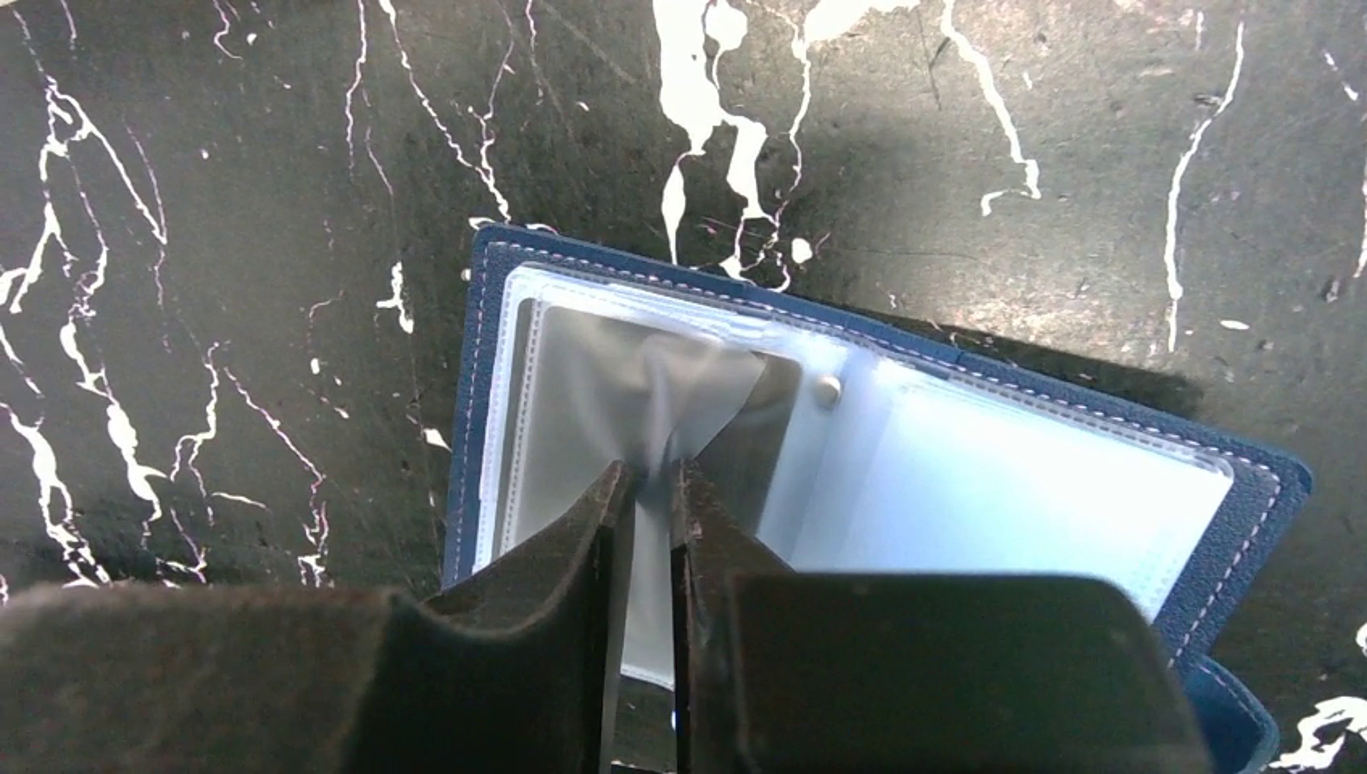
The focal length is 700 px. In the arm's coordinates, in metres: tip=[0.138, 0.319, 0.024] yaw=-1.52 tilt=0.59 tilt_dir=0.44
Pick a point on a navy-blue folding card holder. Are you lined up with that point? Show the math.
Navy-blue folding card holder: pixel (1003, 471)
Where the gripper would land: (652, 470)
Offset right in the image: about 0.070 m
Offset up in the image: about 0.006 m
Image right, in the arm's axes = (cos(yaw), sin(yaw)) = (cos(-1.52), sin(-1.52)) = (0.051, -0.999)
Image up, in the arm's axes = (-sin(yaw), cos(yaw)) = (0.999, 0.051)
Move = offset right * image right + offset up * image up = 0.070 * (0.051, -0.999) + 0.006 * (0.999, 0.051) = (0.010, -0.070) m
Goal = tip + move = (0.138, 0.319) + (0.010, -0.070) = (0.148, 0.249) m
Distance to move = sqrt(0.010^2 + (-0.070)^2) = 0.071 m
Lined up (within 0.02 m)? 0.071 >= 0.02, so no
